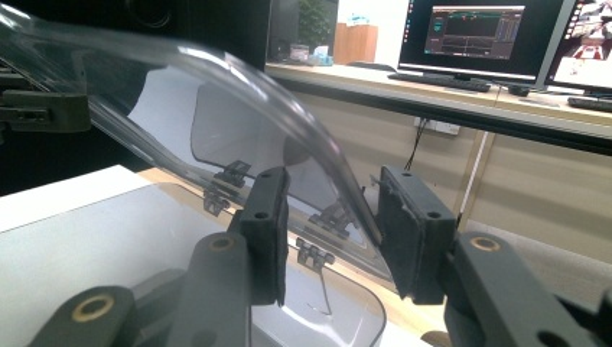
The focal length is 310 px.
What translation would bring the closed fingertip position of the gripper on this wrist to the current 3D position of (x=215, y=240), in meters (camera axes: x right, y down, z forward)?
(-0.029, 0.007, -0.040)

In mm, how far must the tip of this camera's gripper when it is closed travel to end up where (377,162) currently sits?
1364

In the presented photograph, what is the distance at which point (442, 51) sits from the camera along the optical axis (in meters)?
1.48

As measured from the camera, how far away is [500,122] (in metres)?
0.83

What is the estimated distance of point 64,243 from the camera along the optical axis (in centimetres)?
34.9

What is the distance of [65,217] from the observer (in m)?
0.39

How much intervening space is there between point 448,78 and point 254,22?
0.93 meters

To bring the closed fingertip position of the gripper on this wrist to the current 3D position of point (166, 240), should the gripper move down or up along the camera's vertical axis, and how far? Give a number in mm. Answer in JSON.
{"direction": "down", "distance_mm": 70}

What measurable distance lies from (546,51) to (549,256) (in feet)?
2.95

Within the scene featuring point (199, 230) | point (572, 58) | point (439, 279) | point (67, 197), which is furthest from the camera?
point (572, 58)

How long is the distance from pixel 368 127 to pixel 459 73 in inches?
20.41

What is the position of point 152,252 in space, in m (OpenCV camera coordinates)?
(-0.169, 0.087, 0.346)

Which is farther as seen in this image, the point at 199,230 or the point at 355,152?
the point at 355,152

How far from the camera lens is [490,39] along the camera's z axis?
1.35 m

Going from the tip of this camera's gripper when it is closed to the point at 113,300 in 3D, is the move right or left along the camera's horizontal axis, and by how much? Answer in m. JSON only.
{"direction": "left", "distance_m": 0.044}

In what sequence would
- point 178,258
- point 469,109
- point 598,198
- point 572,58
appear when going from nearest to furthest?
point 178,258 < point 469,109 < point 598,198 < point 572,58

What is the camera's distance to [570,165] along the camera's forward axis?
3.497 feet

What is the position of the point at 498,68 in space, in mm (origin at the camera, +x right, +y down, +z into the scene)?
(848, -459, 1359)

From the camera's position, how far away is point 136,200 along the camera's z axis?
441 millimetres

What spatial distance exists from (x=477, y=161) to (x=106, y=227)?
4.068 ft

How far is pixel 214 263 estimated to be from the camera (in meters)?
0.06

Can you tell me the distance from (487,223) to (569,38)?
771 millimetres

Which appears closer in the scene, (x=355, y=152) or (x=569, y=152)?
(x=569, y=152)

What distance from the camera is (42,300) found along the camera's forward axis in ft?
0.91

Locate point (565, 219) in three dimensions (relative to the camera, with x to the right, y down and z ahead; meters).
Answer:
(0.946, 0.164, 1.127)

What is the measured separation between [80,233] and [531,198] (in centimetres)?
137.1
